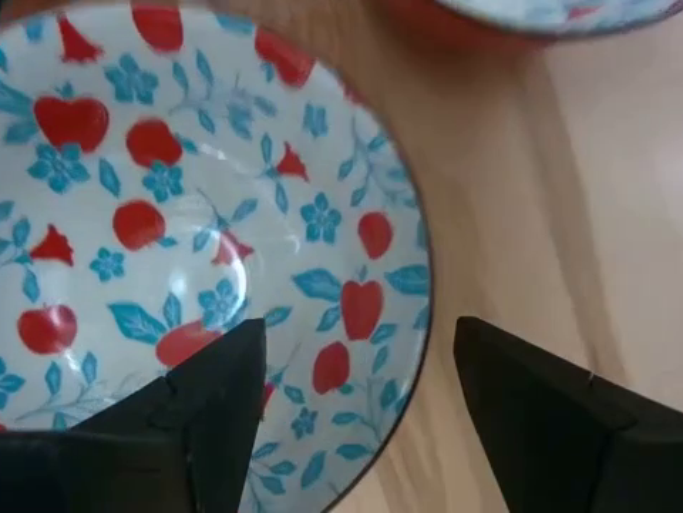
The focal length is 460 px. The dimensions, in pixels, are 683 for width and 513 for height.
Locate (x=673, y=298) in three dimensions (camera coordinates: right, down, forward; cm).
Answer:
(11.4, 1.4, 16.1)

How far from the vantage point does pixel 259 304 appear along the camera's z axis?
139 millimetres

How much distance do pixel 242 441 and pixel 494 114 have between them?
130 mm

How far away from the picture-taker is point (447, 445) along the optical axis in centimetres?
15.1

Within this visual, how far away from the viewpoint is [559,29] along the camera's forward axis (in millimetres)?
102

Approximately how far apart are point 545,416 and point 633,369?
110 mm

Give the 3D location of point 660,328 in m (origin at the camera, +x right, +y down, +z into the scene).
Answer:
(0.109, 0.025, 0.160)

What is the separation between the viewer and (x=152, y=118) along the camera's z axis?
132 millimetres

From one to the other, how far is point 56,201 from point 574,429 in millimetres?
139

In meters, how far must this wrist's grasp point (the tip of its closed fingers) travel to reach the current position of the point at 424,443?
0.061

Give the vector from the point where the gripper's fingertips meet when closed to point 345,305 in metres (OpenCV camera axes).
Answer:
(-0.005, -0.006, 0.021)

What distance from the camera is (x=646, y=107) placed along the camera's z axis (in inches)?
6.43

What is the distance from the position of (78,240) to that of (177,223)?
0.029 metres

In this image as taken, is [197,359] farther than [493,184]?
No

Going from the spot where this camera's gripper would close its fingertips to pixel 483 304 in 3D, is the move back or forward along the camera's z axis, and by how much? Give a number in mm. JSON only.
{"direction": "forward", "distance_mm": 45}

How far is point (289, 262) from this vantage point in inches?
5.44

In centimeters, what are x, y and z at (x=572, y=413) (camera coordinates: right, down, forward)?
(3.3, 2.2, 6.6)

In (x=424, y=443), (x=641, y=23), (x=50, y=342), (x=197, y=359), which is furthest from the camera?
(x=424, y=443)

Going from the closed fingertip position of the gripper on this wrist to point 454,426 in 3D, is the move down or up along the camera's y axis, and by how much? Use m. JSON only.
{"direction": "down", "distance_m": 0.036}

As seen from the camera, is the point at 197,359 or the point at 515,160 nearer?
the point at 197,359

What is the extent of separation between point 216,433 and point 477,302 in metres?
0.106

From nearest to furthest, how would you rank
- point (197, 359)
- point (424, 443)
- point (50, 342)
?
point (197, 359) < point (50, 342) < point (424, 443)

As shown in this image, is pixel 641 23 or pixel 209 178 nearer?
pixel 641 23

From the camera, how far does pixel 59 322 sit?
13.0 centimetres

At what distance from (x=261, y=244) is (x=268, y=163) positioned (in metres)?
0.024

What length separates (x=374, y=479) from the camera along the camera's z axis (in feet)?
0.486

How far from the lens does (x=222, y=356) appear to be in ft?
0.266
